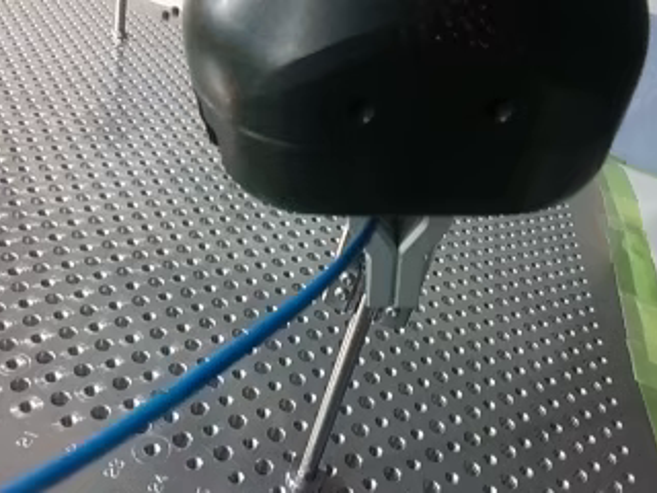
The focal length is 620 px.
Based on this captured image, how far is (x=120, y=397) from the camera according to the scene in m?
0.302

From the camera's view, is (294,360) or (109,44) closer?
(294,360)

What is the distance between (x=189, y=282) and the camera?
1.267ft

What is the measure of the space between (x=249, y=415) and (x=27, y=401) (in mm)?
101

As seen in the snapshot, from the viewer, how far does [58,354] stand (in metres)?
0.316

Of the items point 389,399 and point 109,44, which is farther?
point 109,44

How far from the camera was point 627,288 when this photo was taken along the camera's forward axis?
1.688 ft

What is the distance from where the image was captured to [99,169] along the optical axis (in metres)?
0.471

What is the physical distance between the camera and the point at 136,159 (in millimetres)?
496

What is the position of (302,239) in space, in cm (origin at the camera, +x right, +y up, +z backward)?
(-1.9, 0.5, -45.7)

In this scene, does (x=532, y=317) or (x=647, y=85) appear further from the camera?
(x=647, y=85)

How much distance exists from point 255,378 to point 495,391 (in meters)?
0.145

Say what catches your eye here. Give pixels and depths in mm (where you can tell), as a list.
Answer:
- thin upright post [333, 395]: 253 mm
- blue cable [212, 364]

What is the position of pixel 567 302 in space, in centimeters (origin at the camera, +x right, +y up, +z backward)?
(18.3, -4.3, -47.3)

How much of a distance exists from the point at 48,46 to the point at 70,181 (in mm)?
262

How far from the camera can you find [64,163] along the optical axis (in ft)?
1.525

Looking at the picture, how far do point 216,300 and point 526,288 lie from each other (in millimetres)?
239

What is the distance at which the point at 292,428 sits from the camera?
31.1 cm
